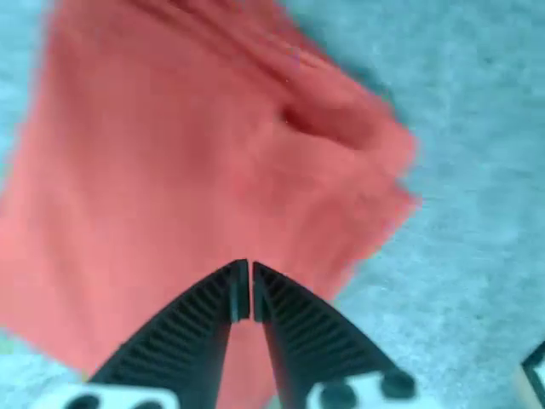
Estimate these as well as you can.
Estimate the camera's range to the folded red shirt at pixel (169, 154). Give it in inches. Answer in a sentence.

The folded red shirt at pixel (169, 154) sits 6.6 in from the camera.

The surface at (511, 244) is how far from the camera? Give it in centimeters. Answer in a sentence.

The surface at (511, 244) is at a depth of 17.6 cm.

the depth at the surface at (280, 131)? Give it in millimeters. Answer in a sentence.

Measured from the camera, the surface at (280, 131) is 163 mm away.

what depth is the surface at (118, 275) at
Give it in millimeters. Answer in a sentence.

The surface at (118, 275) sits 184 mm from the camera.

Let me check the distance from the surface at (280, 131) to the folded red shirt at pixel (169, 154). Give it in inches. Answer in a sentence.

The folded red shirt at pixel (169, 154) lies at a distance from the surface at (280, 131) of about 1.9 in.

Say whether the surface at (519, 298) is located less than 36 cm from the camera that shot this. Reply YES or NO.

YES.

